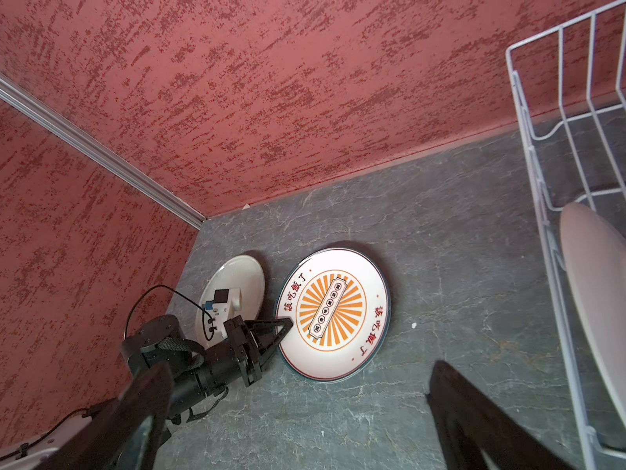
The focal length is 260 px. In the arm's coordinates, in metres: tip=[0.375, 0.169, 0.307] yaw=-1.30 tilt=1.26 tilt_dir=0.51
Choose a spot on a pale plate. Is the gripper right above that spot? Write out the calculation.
Pale plate: pixel (330, 358)
Where the gripper would land: (459, 438)
Gap right in the image ≈ -0.136 m
Gap up in the image ≈ 0.095 m
Image right, in the arm's axes = (cos(yaw), sin(yaw)) = (cos(-1.30), sin(-1.30)) = (0.267, -0.964)
Image up, in the arm's axes = (-sin(yaw), cos(yaw)) = (0.964, 0.267)
Move = gap right × image right + gap up × image up = -0.136 × (0.267, -0.964) + 0.095 × (0.964, 0.267) = (0.055, 0.156) m
Goal = tip + move = (0.375, 0.169) + (0.055, 0.156) = (0.430, 0.325) m
Distance to move = √(0.055² + 0.156²) = 0.165 m
Lined up (within 0.02 m)? 0.165 ≥ 0.02, so no
